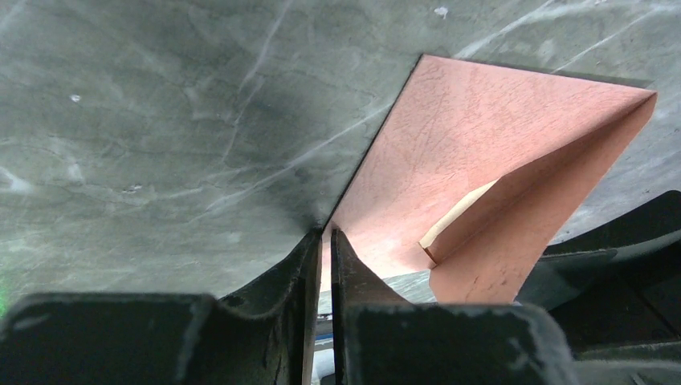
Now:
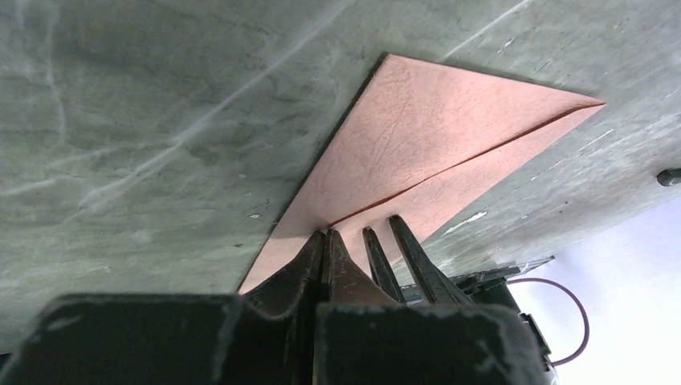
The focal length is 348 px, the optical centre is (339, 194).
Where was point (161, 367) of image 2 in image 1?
on the gripper
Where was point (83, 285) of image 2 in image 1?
[174, 277]
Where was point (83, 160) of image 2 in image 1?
[226, 175]
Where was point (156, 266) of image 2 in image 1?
[231, 265]
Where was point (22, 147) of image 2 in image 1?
[197, 165]
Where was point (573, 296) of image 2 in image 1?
hidden
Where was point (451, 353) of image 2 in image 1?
on the gripper
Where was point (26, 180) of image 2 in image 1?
[186, 187]
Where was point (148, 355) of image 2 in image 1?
on the gripper
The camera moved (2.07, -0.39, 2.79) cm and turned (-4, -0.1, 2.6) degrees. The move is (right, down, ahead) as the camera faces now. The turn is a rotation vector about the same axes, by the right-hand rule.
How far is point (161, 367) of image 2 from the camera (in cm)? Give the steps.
Same point in image 1: it moves with the camera, so can't triangulate
Depth by eye ≈ 3.0 cm
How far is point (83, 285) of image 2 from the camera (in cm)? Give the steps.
Same point in image 1: (174, 277)
Lens distortion: small
Corrected for the turn = (174, 277) rotated by (4, 0.1, -2.6) degrees = (180, 259)
Parallax in x = 180 − 83 = 97 px
Pixels from centre = 180 − 339 = -159 px
Depth = (focal length × move right − pixels from centre × move ahead) ÷ parallax = (348 × 2.07 − (-159) × 2.79) ÷ 97 = (720.36 − (-443.61)) ÷ 97 = 1163.97 ÷ 97 = 12.0 cm
